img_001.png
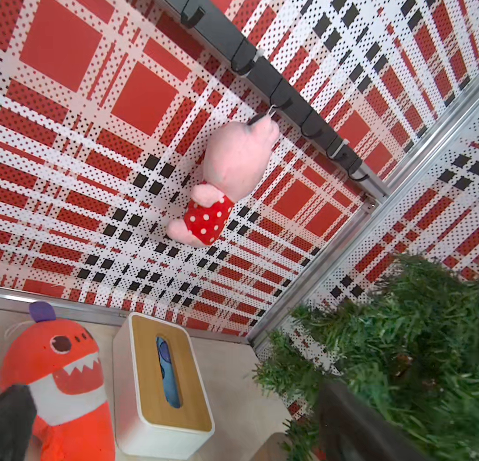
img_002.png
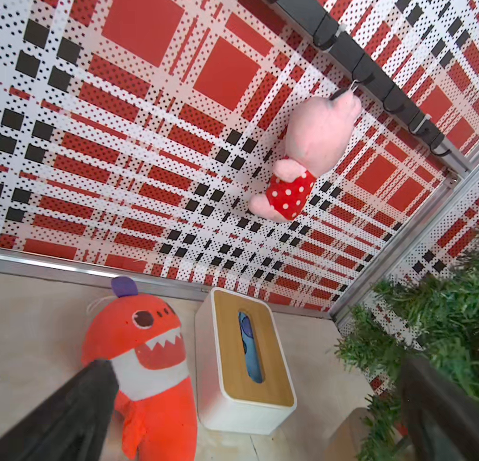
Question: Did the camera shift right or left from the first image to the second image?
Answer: left

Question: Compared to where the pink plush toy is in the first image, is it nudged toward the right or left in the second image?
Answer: right

